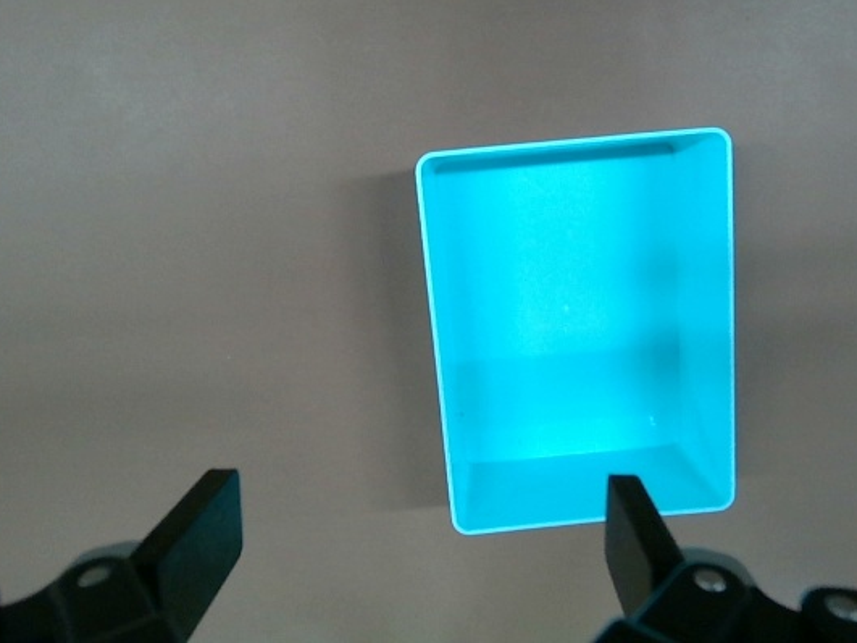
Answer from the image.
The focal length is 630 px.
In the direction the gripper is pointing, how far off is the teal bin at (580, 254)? Approximately 43.0 cm
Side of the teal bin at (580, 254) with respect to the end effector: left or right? Right
